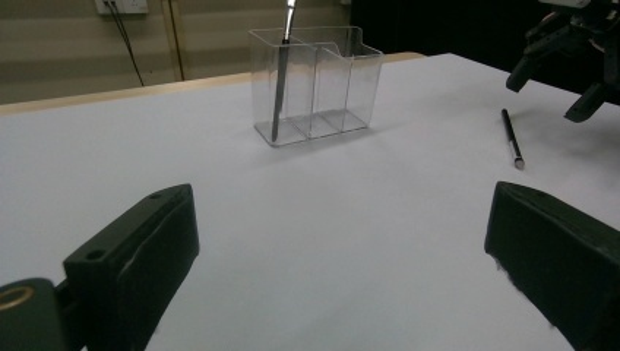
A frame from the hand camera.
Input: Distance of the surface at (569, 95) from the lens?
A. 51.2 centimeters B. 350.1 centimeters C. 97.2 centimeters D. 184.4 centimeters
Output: A
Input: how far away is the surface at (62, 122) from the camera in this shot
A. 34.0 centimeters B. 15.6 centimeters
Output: A
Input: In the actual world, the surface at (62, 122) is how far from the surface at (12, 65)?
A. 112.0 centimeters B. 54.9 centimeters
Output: A
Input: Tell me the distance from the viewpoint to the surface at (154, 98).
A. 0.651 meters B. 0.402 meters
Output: B
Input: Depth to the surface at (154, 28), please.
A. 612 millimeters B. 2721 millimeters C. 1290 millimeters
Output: C
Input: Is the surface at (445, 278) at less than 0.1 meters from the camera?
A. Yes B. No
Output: B
